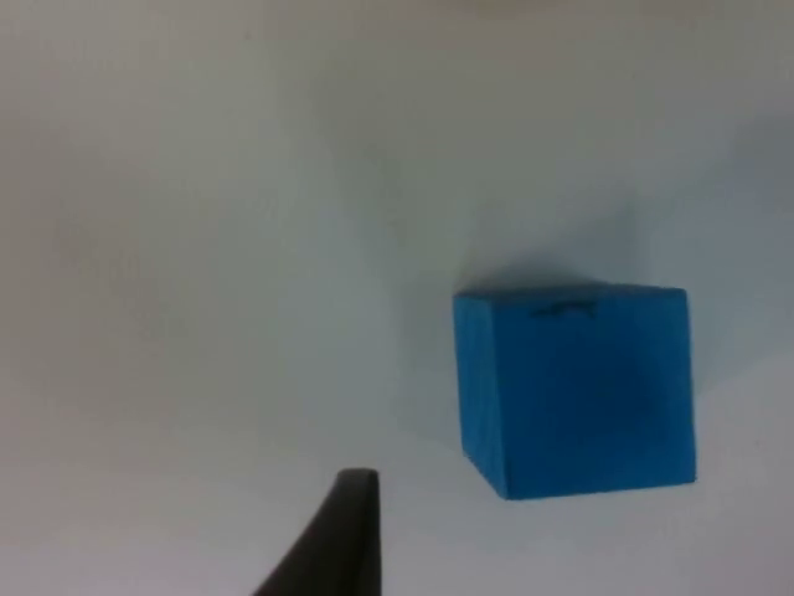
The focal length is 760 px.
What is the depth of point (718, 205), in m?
0.238
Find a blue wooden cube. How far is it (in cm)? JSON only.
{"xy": [573, 389], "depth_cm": 18.6}
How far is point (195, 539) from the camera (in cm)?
22.4
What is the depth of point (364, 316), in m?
0.227
